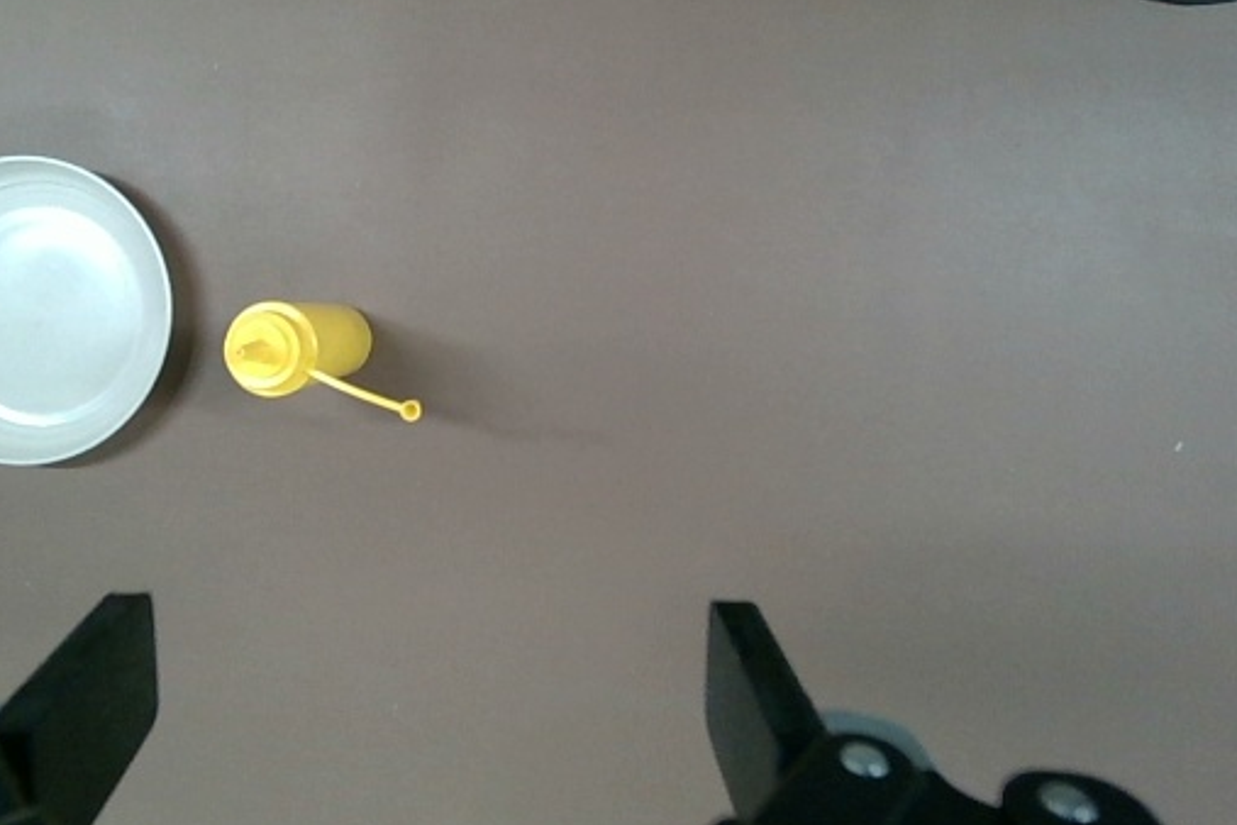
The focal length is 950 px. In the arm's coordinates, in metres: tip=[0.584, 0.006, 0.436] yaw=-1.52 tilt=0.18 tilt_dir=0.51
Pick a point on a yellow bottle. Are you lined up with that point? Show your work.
Yellow bottle: at (281, 345)
Spot straight below the gripper: (536, 404)
Error right in the picture ≈ -0.119 m
Error up in the picture ≈ 0.042 m
Picture right, in the arm's axes = (cos(yaw), sin(yaw)) = (cos(-1.52), sin(-1.52)) = (0.051, -0.999)
Picture up, in the arm's axes = (-sin(yaw), cos(yaw)) = (0.999, 0.051)
Move = error right × picture right + error up × picture up = -0.119 × (0.051, -0.999) + 0.042 × (0.999, 0.051) = (0.036, 0.121) m
Target = tip + move = (0.584, 0.006) + (0.036, 0.121) = (0.620, 0.127) m
Distance to move = √(0.036² + 0.121²) = 0.126 m
Lined up (within 0.02 m)? 0.126 ≥ 0.02, so no
